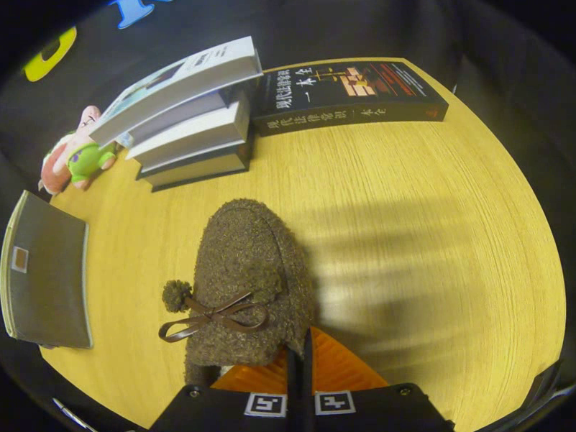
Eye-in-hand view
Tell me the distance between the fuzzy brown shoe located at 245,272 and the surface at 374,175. About 18.9 cm.
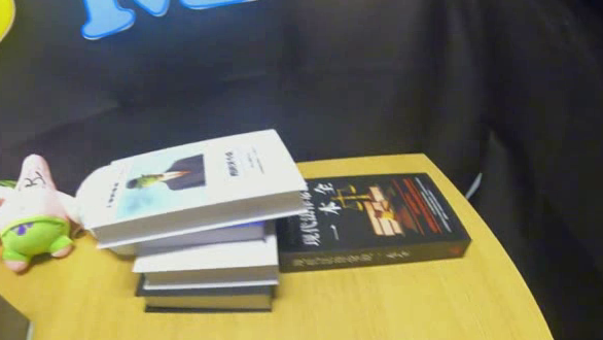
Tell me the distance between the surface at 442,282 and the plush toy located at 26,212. About 64.6 cm.
